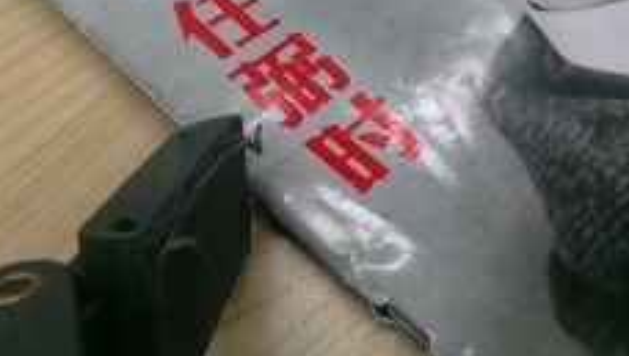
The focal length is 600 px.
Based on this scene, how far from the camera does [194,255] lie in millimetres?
73

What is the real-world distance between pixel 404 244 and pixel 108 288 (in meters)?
0.050

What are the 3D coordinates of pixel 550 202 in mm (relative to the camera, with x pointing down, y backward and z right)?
(4, -103, 42)

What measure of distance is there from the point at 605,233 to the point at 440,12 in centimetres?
5.5

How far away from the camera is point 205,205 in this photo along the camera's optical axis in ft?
0.254

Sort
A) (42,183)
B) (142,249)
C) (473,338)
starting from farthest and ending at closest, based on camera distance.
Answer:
(42,183), (473,338), (142,249)

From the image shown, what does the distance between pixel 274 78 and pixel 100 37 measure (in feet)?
0.117

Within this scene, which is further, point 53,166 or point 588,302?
point 53,166

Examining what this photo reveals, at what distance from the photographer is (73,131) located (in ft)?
0.395

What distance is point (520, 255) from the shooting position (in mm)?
100

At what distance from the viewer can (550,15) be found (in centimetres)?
11.9

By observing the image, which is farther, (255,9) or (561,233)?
(255,9)

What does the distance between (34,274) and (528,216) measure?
75 millimetres

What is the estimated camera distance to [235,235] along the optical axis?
0.292 feet

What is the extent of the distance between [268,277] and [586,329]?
53 mm

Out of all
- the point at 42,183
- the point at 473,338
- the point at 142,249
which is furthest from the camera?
the point at 42,183

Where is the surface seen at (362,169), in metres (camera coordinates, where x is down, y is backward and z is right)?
(-0.002, -0.108, 0.009)

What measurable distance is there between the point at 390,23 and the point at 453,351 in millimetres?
65

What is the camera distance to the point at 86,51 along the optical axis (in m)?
0.128

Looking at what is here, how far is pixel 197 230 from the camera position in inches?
2.96

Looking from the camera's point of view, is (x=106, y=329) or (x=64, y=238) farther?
(x=64, y=238)

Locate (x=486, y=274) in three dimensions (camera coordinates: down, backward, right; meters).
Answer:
(0.016, -0.099, 0.029)

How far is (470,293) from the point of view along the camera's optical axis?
97mm
